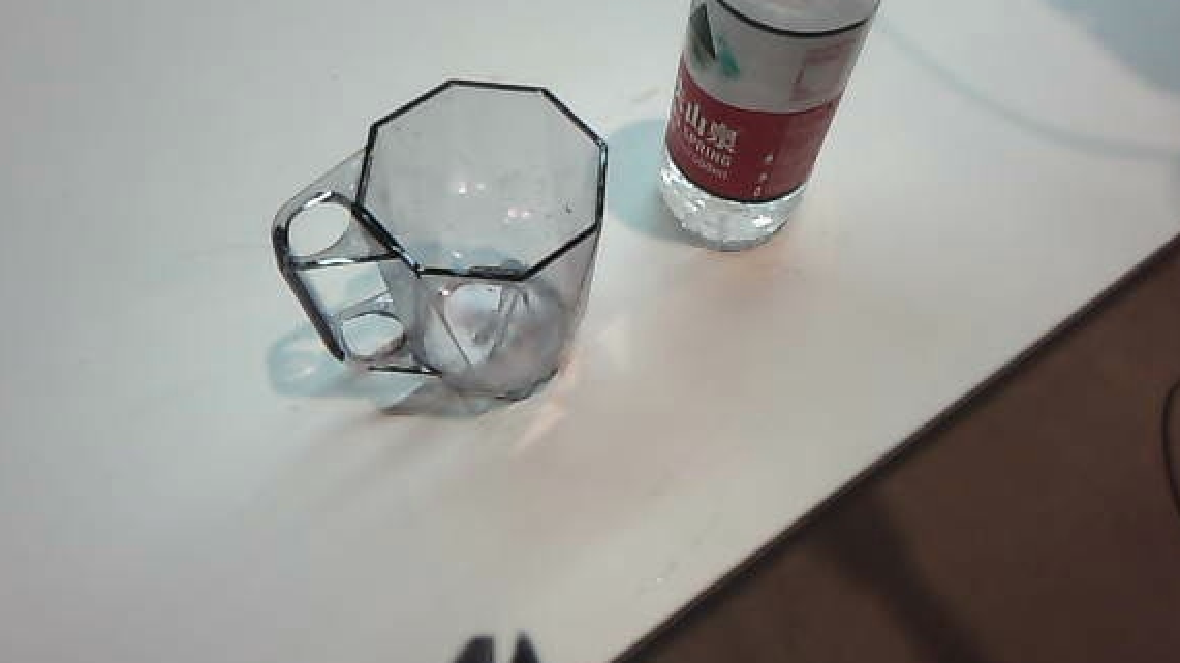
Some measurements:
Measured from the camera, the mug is 35.1 cm away.
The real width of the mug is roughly 9.9 cm.
